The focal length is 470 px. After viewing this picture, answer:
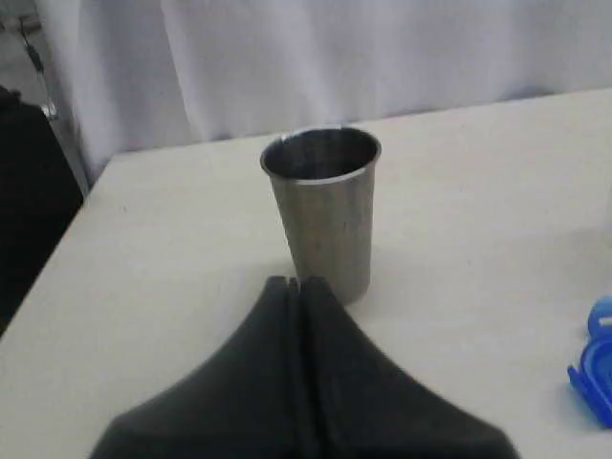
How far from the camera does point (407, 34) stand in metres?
0.63

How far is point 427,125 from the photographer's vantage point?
0.63 meters

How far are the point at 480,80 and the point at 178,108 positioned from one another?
0.43 meters

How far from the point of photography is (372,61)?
25.36 inches

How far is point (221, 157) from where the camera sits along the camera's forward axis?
24.99 inches

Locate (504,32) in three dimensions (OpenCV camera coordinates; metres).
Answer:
(0.272, -0.239, 0.646)

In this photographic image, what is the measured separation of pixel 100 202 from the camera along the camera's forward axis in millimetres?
579

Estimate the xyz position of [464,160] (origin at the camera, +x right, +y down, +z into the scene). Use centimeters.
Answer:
(18.5, -5.6, 54.7)

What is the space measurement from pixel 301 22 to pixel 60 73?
1.030 ft

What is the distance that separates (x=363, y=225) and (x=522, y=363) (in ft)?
0.46

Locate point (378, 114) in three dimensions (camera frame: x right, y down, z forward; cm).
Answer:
(10.8, -13.7, 68.7)

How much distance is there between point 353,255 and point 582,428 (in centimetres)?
17.9

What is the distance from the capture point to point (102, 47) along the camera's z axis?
59.8 centimetres

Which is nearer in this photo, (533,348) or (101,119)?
(533,348)

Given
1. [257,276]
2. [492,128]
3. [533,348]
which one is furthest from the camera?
[492,128]

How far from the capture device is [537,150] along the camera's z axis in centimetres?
53.9

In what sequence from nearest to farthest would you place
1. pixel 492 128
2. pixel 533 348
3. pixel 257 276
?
pixel 533 348 < pixel 257 276 < pixel 492 128

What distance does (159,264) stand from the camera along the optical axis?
459 millimetres

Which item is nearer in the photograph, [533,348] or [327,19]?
[533,348]

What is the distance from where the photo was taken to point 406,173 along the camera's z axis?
0.54 metres

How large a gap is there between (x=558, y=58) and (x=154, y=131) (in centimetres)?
58.2

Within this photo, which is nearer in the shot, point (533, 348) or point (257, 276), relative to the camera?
point (533, 348)

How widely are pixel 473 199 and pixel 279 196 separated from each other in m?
0.24
